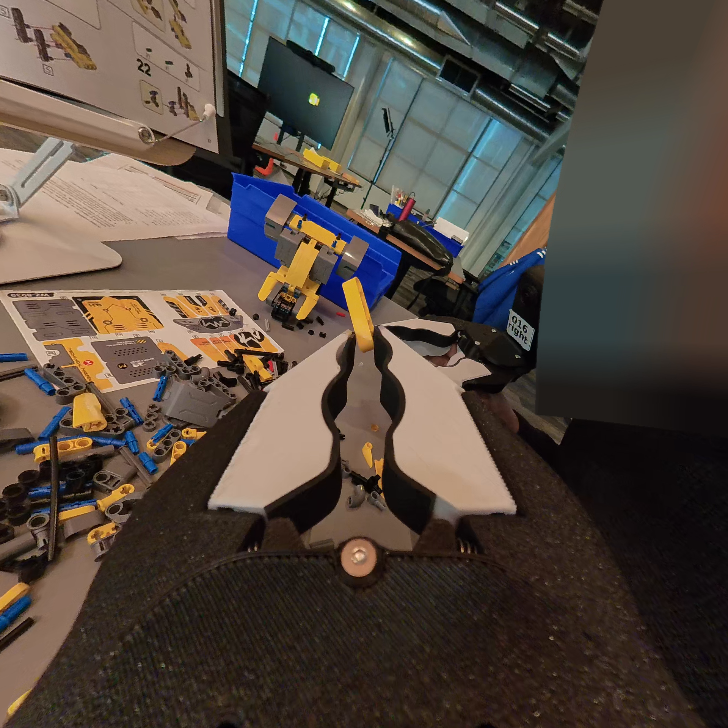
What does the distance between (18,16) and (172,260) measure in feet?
0.77

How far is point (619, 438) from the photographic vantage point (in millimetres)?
234

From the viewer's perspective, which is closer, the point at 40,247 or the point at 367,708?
the point at 367,708

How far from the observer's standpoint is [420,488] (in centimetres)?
6.7

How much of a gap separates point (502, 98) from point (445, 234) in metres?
3.92

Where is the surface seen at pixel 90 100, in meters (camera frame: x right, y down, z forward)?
(-0.190, -0.183, 0.212)

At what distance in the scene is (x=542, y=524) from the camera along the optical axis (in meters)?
0.06

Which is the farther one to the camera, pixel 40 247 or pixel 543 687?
pixel 40 247

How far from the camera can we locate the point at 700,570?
16.4 centimetres

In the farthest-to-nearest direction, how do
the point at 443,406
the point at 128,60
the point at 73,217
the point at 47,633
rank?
the point at 73,217, the point at 128,60, the point at 47,633, the point at 443,406

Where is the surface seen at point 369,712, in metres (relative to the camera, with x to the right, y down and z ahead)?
(0.001, 0.043, 0.038)

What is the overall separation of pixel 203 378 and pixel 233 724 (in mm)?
252

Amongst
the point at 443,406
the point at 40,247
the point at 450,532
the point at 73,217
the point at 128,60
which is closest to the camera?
the point at 450,532

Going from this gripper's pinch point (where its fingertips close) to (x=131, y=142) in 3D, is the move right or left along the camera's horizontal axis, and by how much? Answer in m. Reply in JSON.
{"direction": "left", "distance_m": 0.186}

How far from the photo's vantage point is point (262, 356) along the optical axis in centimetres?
32.7

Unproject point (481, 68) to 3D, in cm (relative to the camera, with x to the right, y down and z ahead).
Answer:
(174.3, -438.1, 452.1)

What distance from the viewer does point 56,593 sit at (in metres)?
0.13

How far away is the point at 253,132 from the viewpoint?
1.84 metres

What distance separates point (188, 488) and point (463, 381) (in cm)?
24.1

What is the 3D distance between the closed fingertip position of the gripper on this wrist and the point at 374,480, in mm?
156

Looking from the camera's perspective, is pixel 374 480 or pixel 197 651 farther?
pixel 374 480

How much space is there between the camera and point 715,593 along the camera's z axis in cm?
15.5

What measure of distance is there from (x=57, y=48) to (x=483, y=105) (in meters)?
6.56

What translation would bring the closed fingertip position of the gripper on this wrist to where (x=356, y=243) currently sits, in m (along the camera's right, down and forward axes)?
(-0.010, -0.142, 0.246)

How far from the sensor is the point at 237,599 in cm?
4.7

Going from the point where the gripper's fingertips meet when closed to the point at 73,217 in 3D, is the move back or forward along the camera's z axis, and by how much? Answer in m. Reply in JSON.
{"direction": "forward", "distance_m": 0.209}

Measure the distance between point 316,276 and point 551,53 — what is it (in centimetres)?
486.0
